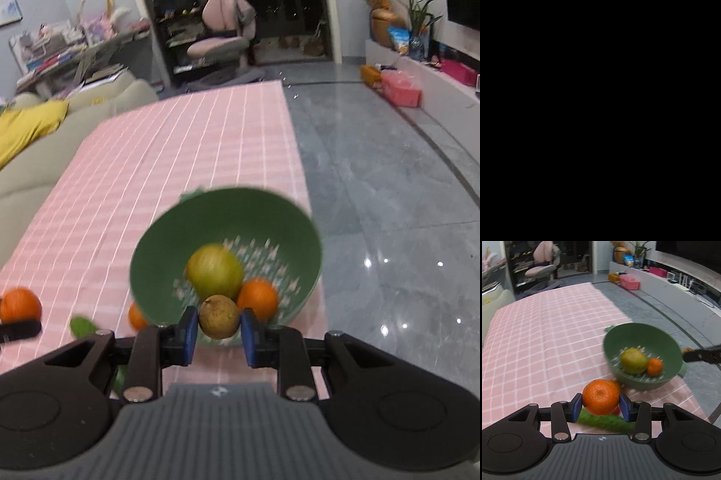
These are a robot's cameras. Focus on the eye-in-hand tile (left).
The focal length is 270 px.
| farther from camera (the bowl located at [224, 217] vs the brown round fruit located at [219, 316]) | the bowl |
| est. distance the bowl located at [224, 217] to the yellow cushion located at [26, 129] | 126.4 centimetres |
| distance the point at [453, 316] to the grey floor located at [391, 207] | 46.7 centimetres |
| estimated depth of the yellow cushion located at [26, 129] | 95.3 centimetres |
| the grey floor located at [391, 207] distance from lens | 92.3 centimetres |
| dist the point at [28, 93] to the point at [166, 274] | 185.6 centimetres |
